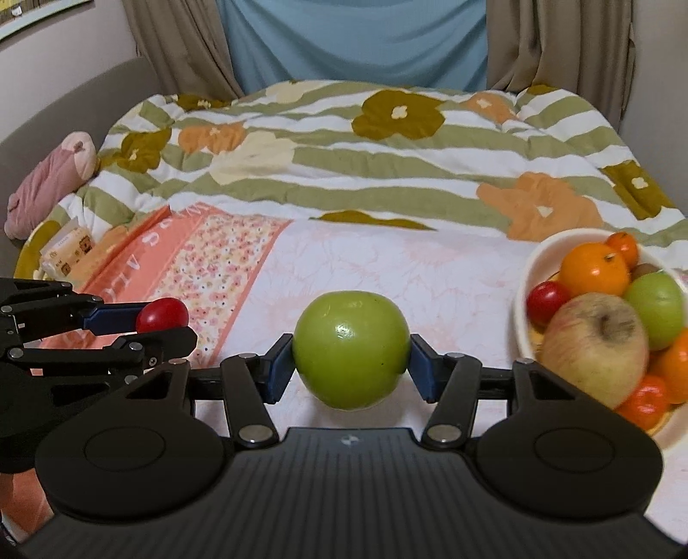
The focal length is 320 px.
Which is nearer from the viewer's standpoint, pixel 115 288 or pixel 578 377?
pixel 578 377

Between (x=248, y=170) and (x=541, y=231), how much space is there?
681 millimetres

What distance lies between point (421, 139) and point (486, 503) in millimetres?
790

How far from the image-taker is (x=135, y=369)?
0.12 meters

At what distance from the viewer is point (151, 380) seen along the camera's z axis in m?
0.07

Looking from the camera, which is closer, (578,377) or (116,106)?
(578,377)

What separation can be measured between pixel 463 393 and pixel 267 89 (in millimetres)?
1355

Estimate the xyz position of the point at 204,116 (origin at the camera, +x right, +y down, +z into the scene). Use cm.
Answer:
(-53.5, -55.0, 101.9)

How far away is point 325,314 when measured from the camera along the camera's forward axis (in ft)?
0.40

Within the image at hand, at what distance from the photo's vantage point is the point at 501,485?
0.129 ft

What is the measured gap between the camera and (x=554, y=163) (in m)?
0.62

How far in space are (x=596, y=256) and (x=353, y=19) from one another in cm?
137.2

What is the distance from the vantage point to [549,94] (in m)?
0.80

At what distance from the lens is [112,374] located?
10.0 cm

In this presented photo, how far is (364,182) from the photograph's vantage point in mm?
671

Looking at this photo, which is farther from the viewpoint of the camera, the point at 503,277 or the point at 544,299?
the point at 503,277

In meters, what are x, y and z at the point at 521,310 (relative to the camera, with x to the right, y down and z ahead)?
(0.111, 0.030, 0.183)
